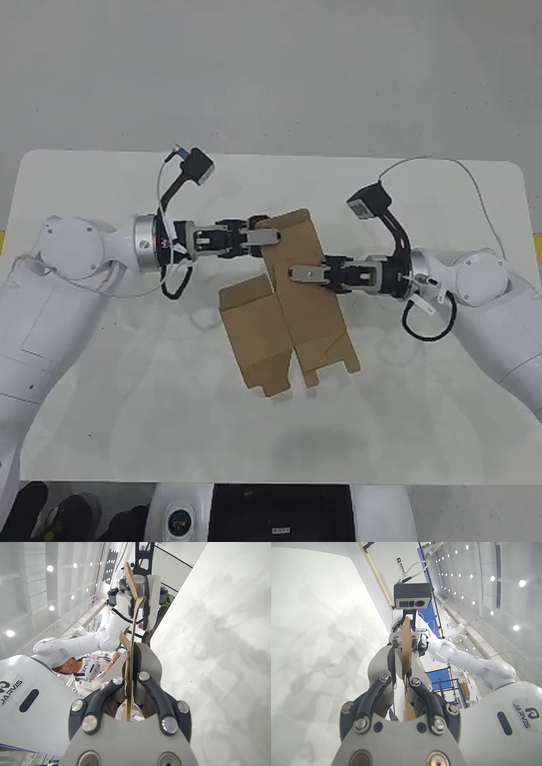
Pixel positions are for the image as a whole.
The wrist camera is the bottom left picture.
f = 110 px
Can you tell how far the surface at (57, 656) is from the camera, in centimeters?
Somewhere near 47.3 cm.
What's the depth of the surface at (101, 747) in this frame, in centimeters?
Estimated at 5.0 cm.
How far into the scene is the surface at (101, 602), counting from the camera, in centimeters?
That's 628.1 cm.
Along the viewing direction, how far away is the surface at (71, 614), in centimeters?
The depth is 527.3 cm.
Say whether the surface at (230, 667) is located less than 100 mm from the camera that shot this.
No.
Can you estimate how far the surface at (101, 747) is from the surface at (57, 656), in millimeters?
approx 546 mm
